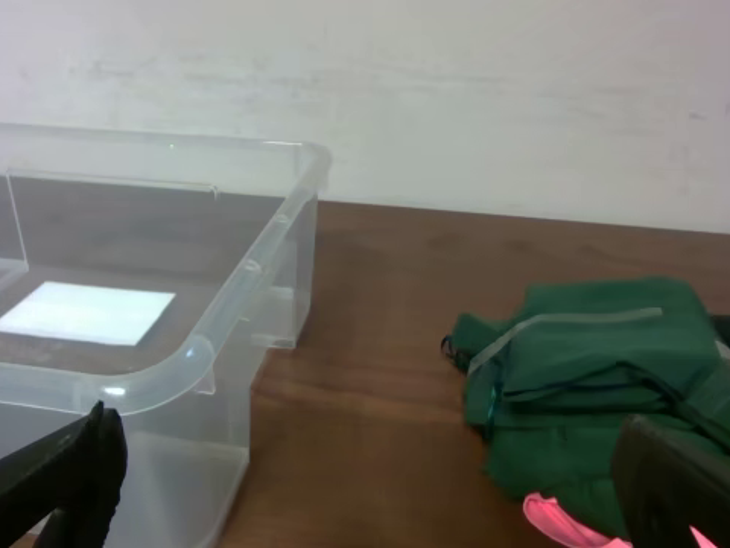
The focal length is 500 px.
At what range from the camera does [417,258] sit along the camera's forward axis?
0.509 metres

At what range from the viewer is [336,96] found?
57.1 cm

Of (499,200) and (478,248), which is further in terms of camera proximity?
(499,200)

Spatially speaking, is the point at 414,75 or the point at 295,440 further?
the point at 414,75

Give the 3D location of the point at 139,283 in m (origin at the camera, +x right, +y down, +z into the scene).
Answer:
(-0.200, 0.009, 0.437)

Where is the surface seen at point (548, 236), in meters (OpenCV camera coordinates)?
(0.209, -0.042, 0.559)

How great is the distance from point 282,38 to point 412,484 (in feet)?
1.582

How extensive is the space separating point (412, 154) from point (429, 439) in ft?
1.231

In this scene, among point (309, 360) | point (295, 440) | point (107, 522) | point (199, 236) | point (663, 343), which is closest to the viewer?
point (107, 522)

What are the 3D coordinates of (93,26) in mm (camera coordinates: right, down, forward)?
(-316, -288, 570)

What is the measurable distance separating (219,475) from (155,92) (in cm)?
50.9

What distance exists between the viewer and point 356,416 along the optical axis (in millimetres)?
325

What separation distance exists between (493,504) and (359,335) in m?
0.167

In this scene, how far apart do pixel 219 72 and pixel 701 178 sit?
1.877 feet

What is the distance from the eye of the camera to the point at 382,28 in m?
0.530

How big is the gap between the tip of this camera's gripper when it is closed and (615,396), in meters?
0.193

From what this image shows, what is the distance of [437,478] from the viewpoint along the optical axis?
0.936 ft

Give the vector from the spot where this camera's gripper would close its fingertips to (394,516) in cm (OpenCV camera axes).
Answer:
(1.6, 9.6, 16.9)

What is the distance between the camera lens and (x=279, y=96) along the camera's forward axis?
1.903 ft

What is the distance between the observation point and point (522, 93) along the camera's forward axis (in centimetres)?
54.2

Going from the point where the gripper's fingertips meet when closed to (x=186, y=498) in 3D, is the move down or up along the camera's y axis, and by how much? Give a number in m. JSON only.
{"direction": "down", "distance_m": 0.064}

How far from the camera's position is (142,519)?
202 millimetres

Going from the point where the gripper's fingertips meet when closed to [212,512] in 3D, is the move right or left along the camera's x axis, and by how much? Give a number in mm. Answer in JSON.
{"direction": "left", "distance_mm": 77}

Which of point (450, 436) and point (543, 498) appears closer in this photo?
point (543, 498)

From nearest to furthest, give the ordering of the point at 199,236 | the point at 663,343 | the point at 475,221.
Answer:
the point at 663,343, the point at 199,236, the point at 475,221

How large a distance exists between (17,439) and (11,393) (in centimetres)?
2.6

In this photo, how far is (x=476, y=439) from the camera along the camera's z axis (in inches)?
12.25
